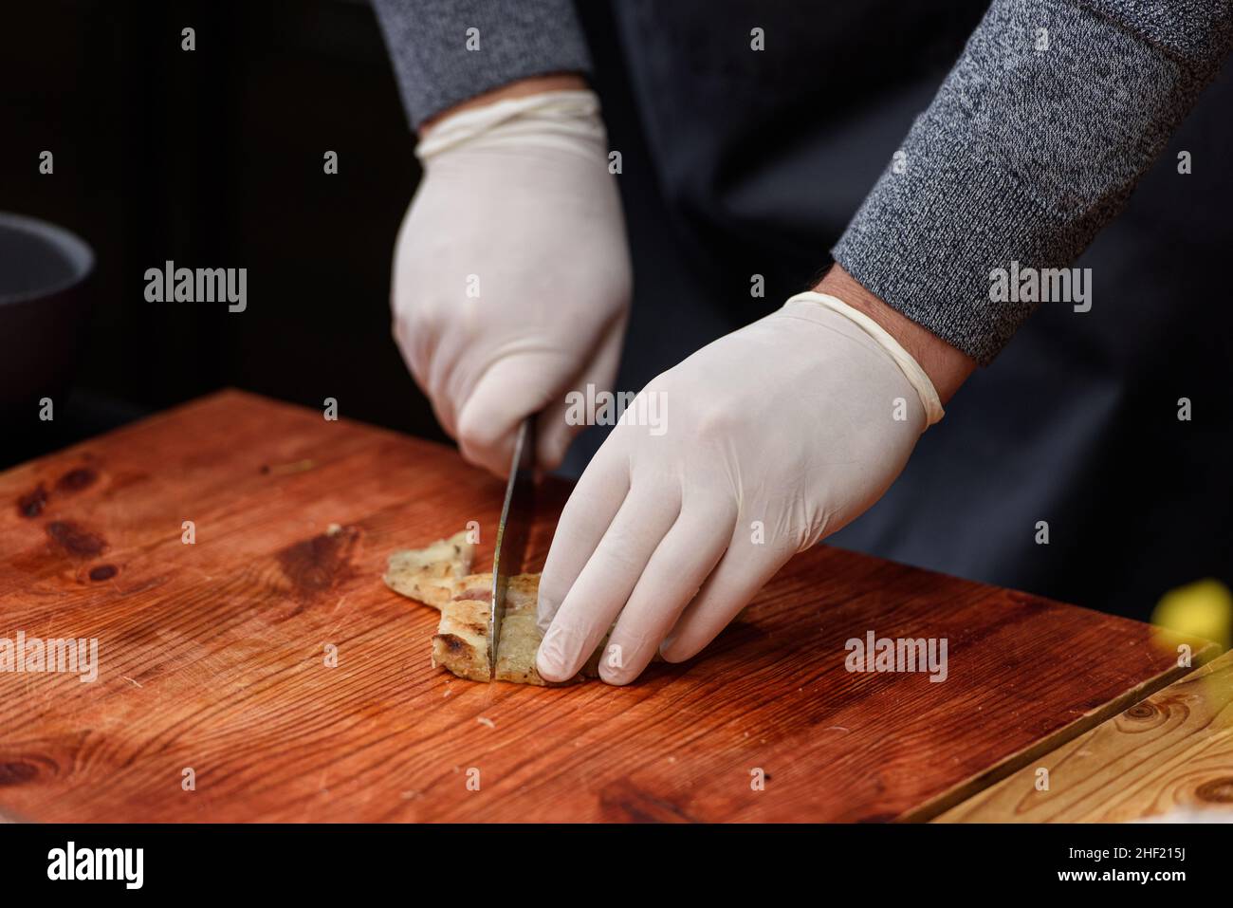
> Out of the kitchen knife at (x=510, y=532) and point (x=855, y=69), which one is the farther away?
point (x=855, y=69)
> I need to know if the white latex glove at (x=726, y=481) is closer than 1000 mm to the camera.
yes
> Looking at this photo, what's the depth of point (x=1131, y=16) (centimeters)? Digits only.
71.0
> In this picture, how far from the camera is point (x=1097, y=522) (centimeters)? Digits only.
91.0
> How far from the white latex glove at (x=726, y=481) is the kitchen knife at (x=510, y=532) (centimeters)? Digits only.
10.4
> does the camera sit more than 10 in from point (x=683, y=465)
yes
